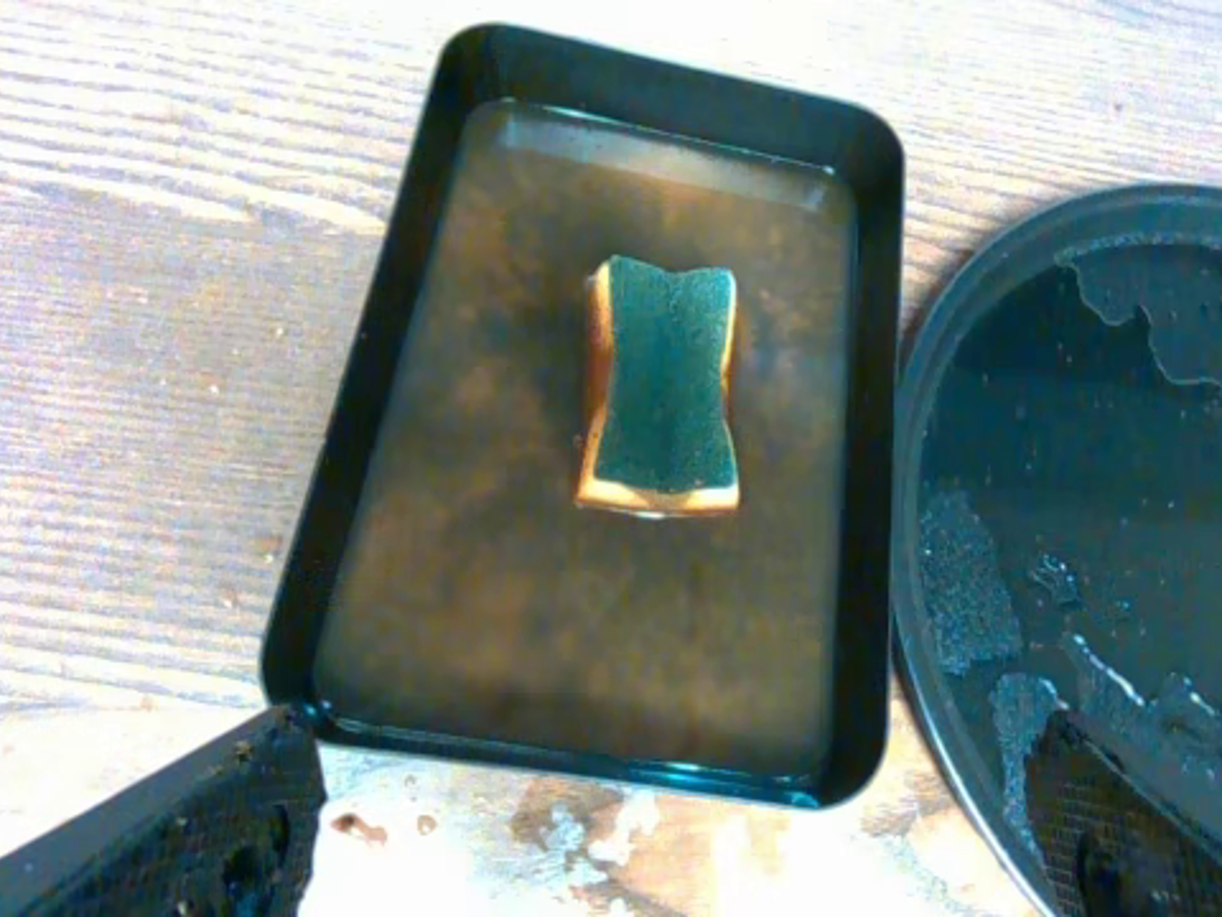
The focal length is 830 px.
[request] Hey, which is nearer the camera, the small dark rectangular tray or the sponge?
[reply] the sponge
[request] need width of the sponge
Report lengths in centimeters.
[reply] approx. 5.2 cm
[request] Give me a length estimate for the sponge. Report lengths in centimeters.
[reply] approx. 8.9 cm
